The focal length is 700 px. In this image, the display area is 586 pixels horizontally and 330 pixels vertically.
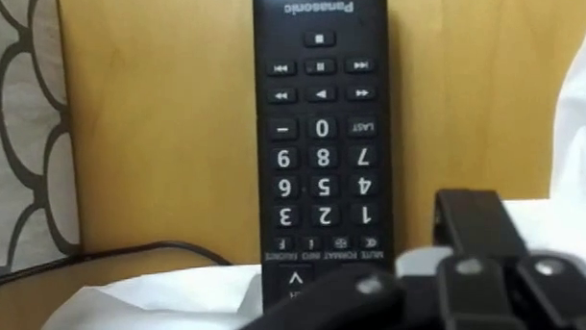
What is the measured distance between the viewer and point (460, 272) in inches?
4.85

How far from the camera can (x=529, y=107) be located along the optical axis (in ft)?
0.881

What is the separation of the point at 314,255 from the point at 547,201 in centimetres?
9.1

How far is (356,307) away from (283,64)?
0.158m

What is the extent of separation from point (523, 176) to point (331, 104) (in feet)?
0.264

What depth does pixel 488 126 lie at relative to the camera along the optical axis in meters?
0.271

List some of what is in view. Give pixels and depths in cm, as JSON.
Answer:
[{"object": "black remote", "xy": [323, 130], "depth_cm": 25.7}]

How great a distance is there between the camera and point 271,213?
0.859 ft

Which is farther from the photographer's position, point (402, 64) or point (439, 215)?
point (402, 64)

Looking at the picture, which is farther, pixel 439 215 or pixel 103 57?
pixel 103 57

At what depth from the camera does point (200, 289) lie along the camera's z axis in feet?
0.920

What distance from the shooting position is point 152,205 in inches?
11.52

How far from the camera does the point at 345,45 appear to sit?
0.256 metres

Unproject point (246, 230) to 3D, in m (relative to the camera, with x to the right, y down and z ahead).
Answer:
(-0.019, 0.026, 0.286)

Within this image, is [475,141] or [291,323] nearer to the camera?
[291,323]

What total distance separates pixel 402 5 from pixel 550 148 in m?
0.081

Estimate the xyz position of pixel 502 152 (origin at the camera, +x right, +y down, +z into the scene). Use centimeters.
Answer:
(8.2, -0.5, 27.0)

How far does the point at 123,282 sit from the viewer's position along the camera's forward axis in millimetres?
287
